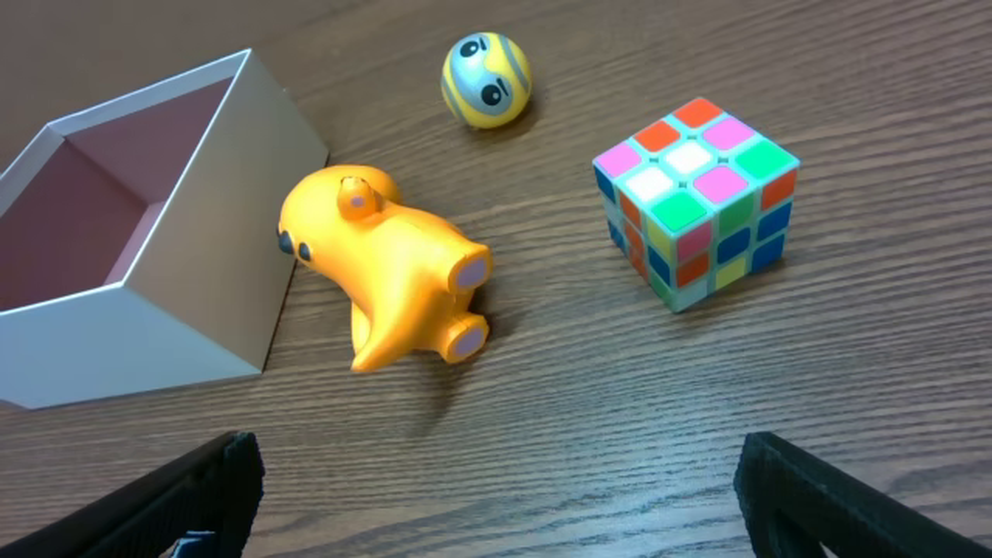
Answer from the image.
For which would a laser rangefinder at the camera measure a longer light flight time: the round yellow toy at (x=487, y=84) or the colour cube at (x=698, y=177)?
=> the round yellow toy
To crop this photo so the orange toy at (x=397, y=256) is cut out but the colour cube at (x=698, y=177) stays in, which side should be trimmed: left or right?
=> left
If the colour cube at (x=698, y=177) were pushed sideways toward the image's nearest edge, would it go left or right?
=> right
